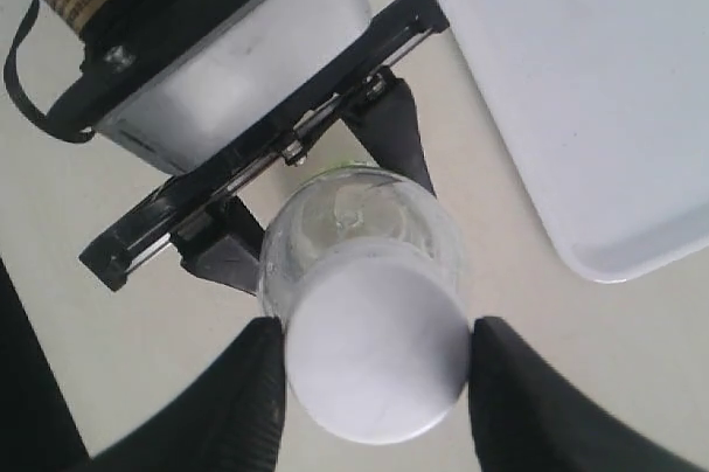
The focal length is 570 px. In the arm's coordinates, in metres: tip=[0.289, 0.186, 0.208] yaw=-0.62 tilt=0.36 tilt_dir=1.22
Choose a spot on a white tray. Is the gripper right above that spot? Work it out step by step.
White tray: pixel (605, 50)
Going straight down, the gripper lands at: (404, 253)
Error right in the picture ~ 0.116 m
Error up in the picture ~ 0.123 m
Picture right, in the arm's axes = (cos(yaw), sin(yaw)) = (cos(-0.62), sin(-0.62)) = (0.814, -0.581)
Picture up, in the arm's axes = (-sin(yaw), cos(yaw)) = (0.581, 0.814)
Move = error right * picture right + error up * picture up = 0.116 * (0.814, -0.581) + 0.123 * (0.581, 0.814) = (0.166, 0.033) m
Goal = tip + move = (0.289, 0.186) + (0.166, 0.033) = (0.455, 0.219) m
Distance to move = sqrt(0.166**2 + 0.033**2) = 0.169 m
Lined up (within 0.02 m)? 0.169 >= 0.02, so no
